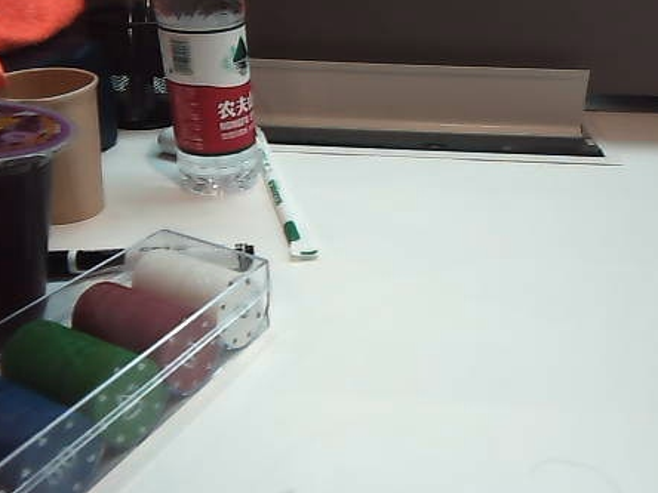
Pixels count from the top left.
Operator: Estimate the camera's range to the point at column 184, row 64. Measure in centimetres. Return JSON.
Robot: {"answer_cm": 48.4}
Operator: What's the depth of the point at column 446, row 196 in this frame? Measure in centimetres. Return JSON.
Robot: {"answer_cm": 53.6}
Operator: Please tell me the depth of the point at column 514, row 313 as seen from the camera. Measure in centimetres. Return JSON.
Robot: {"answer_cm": 39.1}
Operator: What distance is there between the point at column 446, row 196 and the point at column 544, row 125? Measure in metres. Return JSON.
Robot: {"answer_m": 0.211}
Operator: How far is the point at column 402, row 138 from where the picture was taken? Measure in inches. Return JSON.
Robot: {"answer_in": 25.6}
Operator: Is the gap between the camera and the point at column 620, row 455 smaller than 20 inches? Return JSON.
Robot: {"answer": true}
